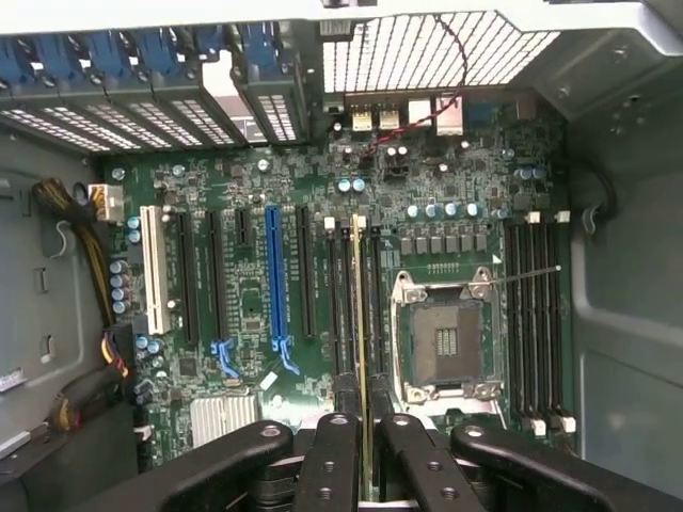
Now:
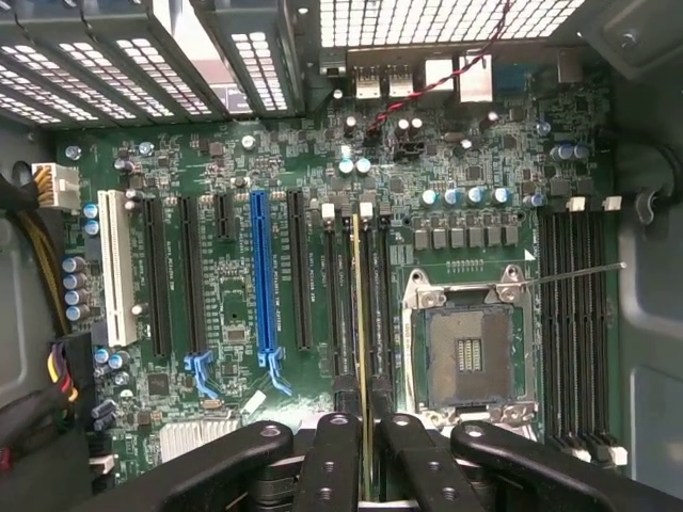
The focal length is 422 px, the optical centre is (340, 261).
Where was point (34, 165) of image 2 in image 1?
[90, 186]
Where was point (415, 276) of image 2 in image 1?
[401, 277]
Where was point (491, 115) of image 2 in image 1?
[463, 144]
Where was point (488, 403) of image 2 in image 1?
[462, 382]
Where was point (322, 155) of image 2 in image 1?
[325, 176]
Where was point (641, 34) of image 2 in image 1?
[572, 89]
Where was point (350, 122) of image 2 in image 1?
[347, 149]
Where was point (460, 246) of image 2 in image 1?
[439, 252]
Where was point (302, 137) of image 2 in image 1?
[308, 161]
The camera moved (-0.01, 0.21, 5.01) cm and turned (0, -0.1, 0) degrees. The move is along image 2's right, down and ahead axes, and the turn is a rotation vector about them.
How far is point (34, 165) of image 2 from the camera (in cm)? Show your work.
Match in image 1: (90, 186)
Lens distortion: small
Without the rotation = (90, 186) rotated by (0, 0.1, 0) degrees = (91, 186)
Shift in x = 91 − 34 = 57 px
Pixels from centre = 91 − 340 = -249 px
Depth = (focal length × move right − pixels from centre × move ahead) ÷ shift = (422 × (-0.01) − (-249) × 5.01) ÷ 57 = (-4.22 − (-1247.49)) ÷ 57 = 1243.27 ÷ 57 = 21.8 cm
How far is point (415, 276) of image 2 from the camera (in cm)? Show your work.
Match in image 1: (401, 277)
Lens distortion: small
Without the rotation = (401, 277) rotated by (0, 0.1, 0) degrees = (402, 277)
Shift in x = 402 − 415 = -13 px
Pixels from centre = 402 − 340 = 62 px
Depth = (focal length × move right − pixels from centre × move ahead) ÷ shift = (422 × (-0.01) − 62 × 5.01) ÷ (-13) = (-4.22 − 310.62) ÷ (-13) = -314.84 ÷ (-13) = 24.2 cm
